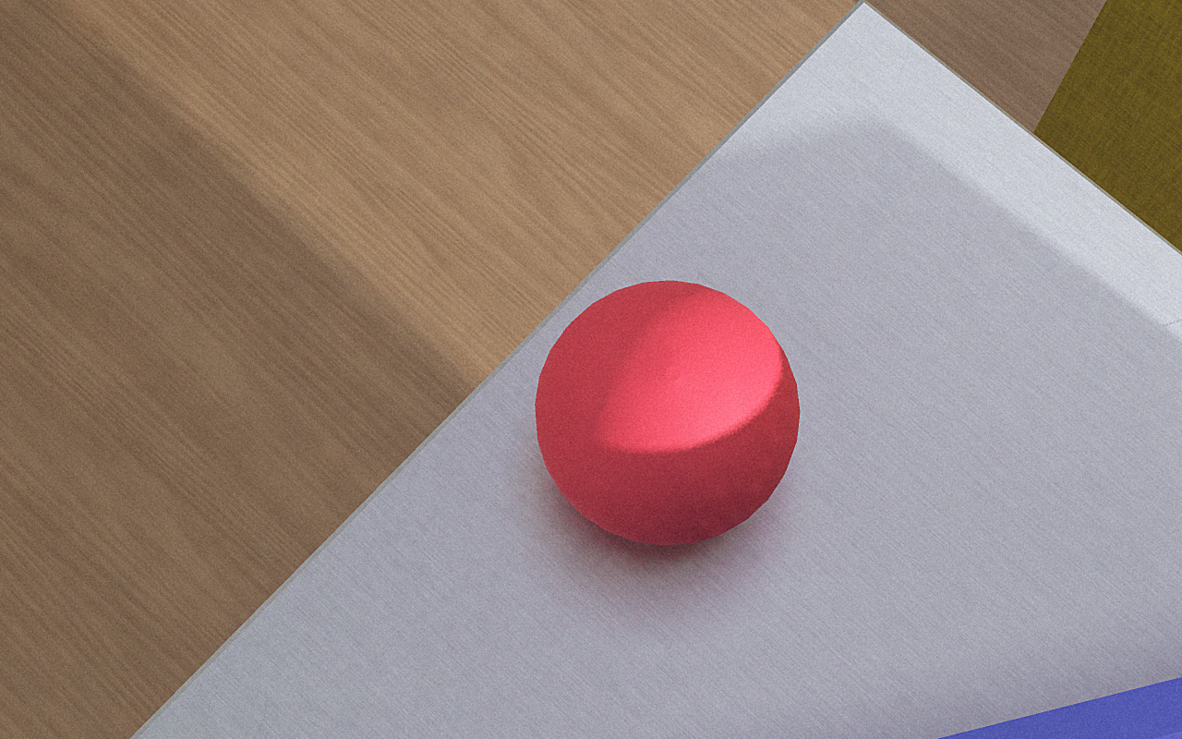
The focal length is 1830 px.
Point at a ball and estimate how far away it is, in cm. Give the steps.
Location: (667, 413)
Opposite edges: (573, 320), (760, 506)
Size in pixels = √((760 - 573)² + (506 - 320)²) = 264 px
Physical size ≈ 6.8 cm
Distance = focal length · physical size / size in pixels = 1830 · 6.8 / 264 = 47.1 cm
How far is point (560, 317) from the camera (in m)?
0.527
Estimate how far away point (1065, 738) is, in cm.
37.3
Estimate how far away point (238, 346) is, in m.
1.387
